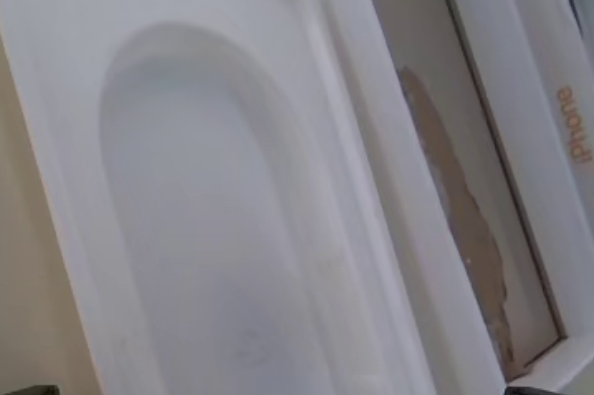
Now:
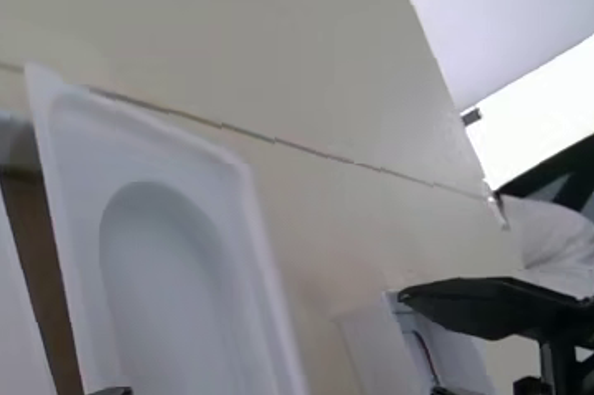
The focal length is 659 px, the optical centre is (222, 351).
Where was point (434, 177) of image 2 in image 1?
out of view
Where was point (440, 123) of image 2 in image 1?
out of view
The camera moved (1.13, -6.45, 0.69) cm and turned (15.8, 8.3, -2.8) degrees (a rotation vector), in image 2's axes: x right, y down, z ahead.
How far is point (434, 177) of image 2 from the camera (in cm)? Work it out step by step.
Match in image 1: out of view, so can't triangulate
Depth: about 55.8 cm
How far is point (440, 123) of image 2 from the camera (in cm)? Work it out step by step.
Match in image 1: out of view, so can't triangulate
Depth: about 68.3 cm
